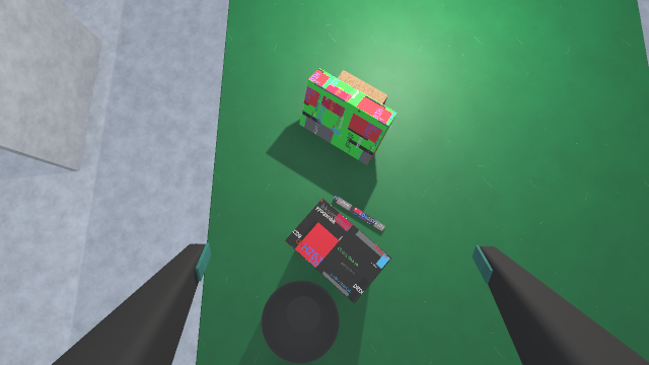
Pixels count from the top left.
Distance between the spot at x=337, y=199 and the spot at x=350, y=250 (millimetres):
215 millimetres
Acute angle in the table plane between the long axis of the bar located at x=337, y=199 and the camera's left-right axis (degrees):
32 deg
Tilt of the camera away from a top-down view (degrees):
11 deg
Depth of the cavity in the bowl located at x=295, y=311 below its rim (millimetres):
67 millimetres
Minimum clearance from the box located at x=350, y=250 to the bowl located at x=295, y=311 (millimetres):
23 millimetres
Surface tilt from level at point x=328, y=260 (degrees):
0 deg
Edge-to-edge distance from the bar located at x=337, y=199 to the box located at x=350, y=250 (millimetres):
28 millimetres
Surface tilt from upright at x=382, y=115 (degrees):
67 deg
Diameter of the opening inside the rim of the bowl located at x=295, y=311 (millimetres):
129 millimetres
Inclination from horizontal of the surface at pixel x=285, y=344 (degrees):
62 deg
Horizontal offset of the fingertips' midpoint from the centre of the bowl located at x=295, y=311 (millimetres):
127 millimetres
